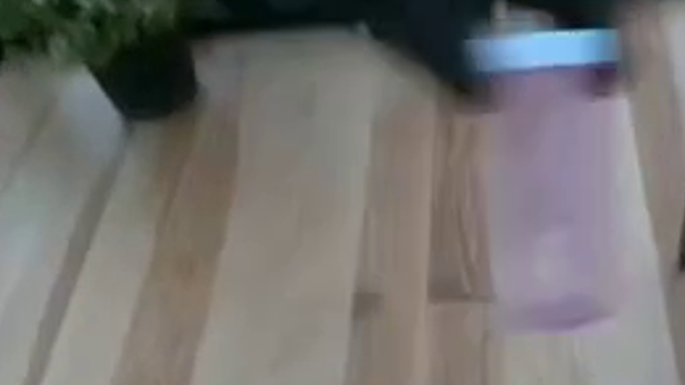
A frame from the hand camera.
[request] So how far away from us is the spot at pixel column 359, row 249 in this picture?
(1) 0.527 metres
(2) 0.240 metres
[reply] (1) 0.527 metres
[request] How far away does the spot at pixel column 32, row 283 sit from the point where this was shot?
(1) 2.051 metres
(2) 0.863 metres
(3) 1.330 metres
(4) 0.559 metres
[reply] (4) 0.559 metres
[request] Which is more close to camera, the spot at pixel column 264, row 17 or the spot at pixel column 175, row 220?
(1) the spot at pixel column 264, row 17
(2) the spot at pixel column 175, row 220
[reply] (2) the spot at pixel column 175, row 220
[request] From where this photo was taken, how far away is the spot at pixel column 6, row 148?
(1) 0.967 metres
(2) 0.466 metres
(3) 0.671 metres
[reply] (3) 0.671 metres
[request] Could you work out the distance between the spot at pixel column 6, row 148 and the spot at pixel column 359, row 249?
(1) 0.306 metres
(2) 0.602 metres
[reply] (1) 0.306 metres
